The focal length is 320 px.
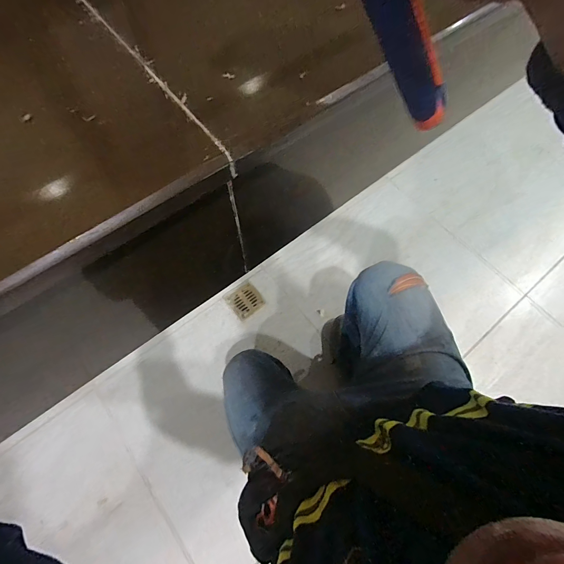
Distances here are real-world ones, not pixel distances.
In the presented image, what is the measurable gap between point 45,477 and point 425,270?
1212 mm

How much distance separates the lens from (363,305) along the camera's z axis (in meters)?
0.534

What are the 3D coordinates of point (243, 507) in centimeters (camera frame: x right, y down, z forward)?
(-5.7, 33.2, 46.8)

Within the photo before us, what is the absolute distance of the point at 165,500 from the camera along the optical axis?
31.96 inches

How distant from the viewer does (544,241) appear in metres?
1.223

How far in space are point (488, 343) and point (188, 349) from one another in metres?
0.878

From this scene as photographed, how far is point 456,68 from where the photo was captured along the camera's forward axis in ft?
1.690

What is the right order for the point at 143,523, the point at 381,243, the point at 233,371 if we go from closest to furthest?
the point at 233,371
the point at 143,523
the point at 381,243

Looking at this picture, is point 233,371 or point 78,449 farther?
point 78,449

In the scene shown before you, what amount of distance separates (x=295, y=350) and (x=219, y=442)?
330mm

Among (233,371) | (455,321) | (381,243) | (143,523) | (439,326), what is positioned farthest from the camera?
(381,243)

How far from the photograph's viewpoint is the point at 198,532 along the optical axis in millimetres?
789

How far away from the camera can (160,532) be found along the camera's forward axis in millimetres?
776

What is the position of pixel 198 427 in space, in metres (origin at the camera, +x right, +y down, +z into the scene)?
(-0.235, 0.410, 0.892)

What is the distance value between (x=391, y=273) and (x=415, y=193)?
0.810 meters

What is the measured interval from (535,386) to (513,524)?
0.928m

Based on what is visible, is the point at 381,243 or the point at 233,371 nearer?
the point at 233,371

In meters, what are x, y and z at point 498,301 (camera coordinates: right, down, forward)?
(0.702, 0.064, 1.027)

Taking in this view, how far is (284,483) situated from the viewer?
392 millimetres

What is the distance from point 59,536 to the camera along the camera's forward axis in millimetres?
712

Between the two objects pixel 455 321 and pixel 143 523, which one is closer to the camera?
pixel 143 523

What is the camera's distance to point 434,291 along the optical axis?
105.4 centimetres

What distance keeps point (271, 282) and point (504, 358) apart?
737 millimetres
